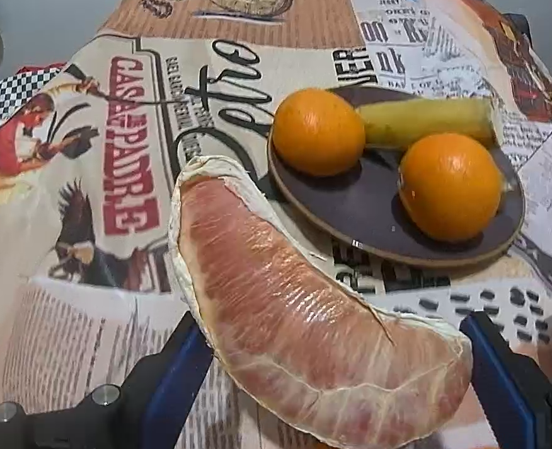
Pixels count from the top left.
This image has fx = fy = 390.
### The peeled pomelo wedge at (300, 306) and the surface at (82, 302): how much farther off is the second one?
11.1 centimeters

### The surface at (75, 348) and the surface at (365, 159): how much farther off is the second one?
9.6 centimeters

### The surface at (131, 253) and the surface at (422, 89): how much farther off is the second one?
14.5 centimeters

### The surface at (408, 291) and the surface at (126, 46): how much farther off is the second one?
17.9 centimeters

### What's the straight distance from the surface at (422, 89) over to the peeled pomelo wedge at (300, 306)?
35.7 centimeters

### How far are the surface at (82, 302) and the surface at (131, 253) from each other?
4.4 centimeters

